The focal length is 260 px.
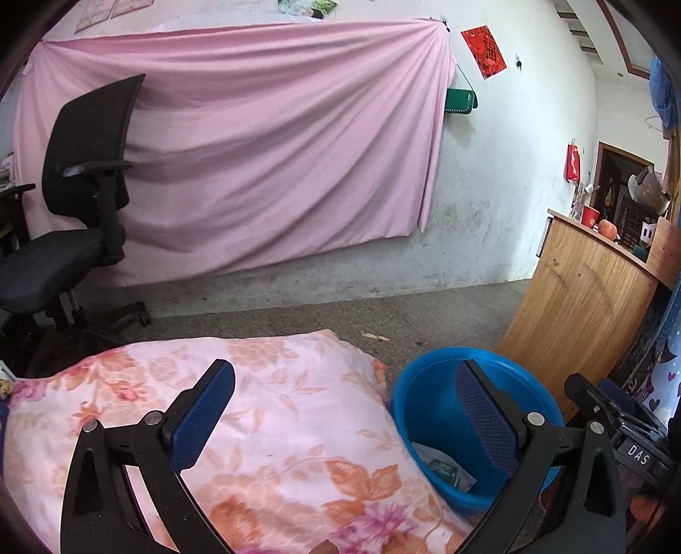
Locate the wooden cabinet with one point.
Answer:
(588, 307)

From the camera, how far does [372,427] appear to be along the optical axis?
0.205 metres

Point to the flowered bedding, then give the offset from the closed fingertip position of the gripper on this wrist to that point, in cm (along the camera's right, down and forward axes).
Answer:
[273, 409], offset (-6.2, 7.6, 8.2)

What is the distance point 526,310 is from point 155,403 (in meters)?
0.891

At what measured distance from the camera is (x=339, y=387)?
0.244 meters

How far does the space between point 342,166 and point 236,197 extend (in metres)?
0.396

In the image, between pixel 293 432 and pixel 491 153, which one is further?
pixel 491 153

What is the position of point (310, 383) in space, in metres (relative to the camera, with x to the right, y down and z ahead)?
(-0.031, 0.095, 0.245)

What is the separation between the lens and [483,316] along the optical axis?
138.0cm

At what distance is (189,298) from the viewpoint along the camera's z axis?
970 millimetres

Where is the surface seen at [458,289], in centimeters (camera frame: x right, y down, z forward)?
(77.9, 1.1, 162.9)

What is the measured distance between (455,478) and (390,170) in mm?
1024

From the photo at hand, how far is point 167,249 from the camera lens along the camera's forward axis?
78.0 centimetres

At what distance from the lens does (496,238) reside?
1.570m

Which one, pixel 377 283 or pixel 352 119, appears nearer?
pixel 352 119

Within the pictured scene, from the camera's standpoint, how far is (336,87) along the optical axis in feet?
2.406

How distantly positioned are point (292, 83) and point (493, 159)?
1.199 m

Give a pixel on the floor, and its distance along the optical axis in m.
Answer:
(298, 315), 1.147 m

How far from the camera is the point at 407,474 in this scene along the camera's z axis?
16.2cm

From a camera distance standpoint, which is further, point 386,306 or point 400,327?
point 386,306
